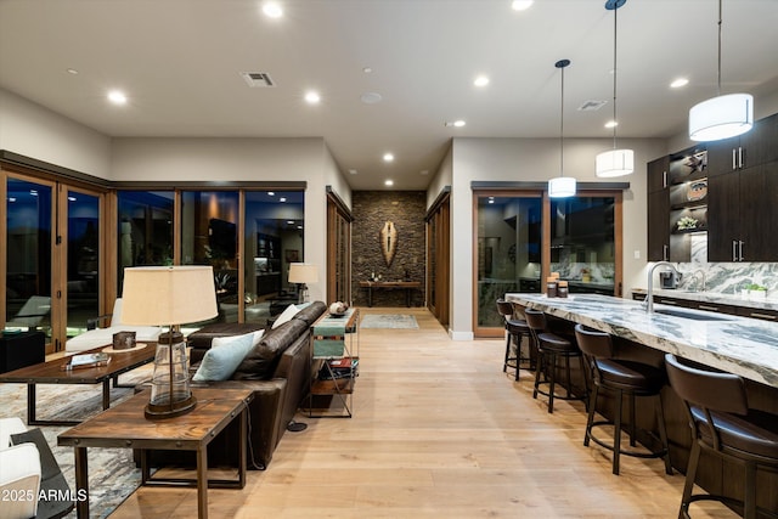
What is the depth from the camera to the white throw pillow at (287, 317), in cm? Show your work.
Opposite edges: (271, 329), (297, 305)
True size across the view: about 38.9 cm
Size in the image = sqrt((297 - 271)^2 + (329 - 305)^2) = 35 px
Focal length: about 340 px
Depth = focal length * true size / size in the image = 340 * 38.9 / 35 = 377.9 cm
